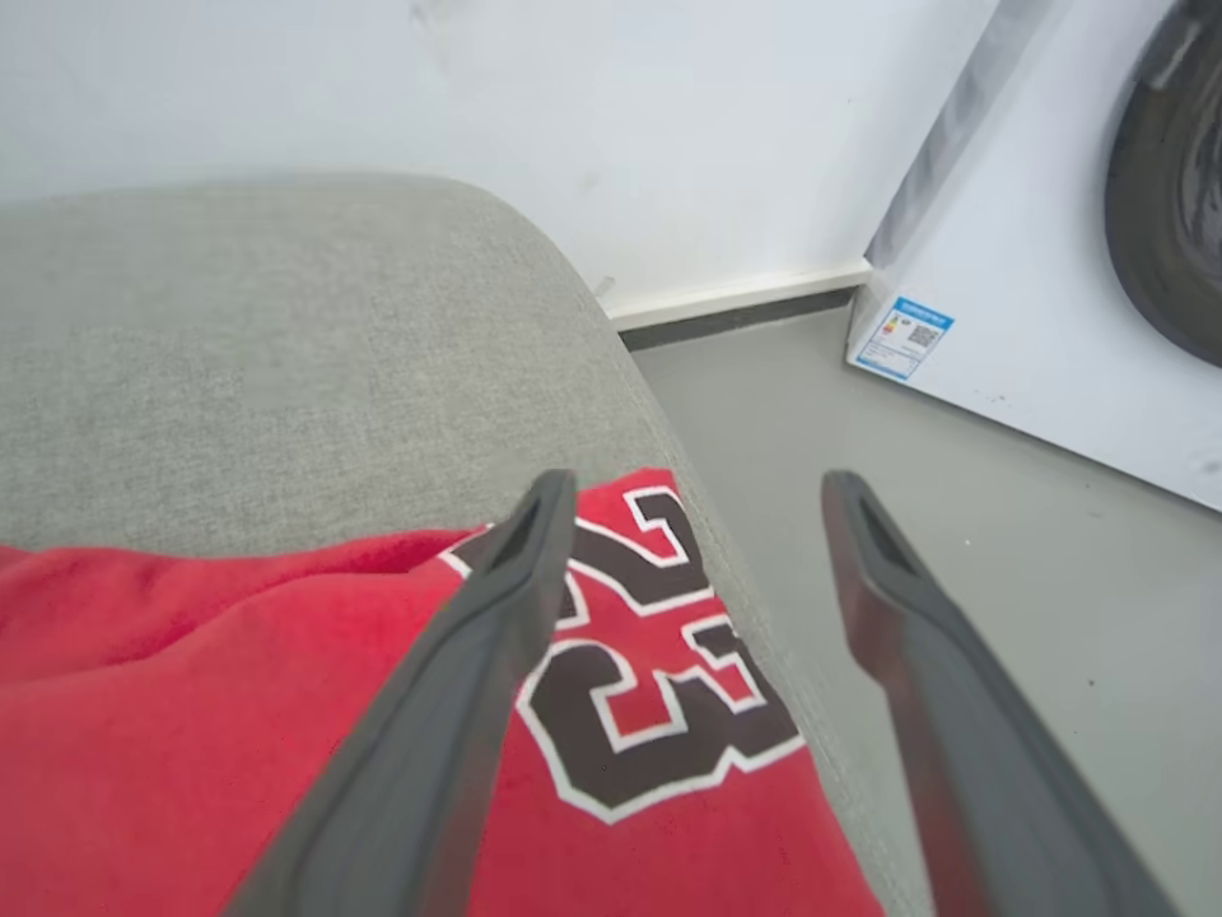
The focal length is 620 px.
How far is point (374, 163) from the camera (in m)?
0.427
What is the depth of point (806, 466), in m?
0.712
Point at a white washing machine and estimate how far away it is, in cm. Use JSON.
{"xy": [1188, 252], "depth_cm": 51.6}
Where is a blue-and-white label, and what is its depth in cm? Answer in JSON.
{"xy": [905, 339], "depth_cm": 75.5}
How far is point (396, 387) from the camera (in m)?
0.217
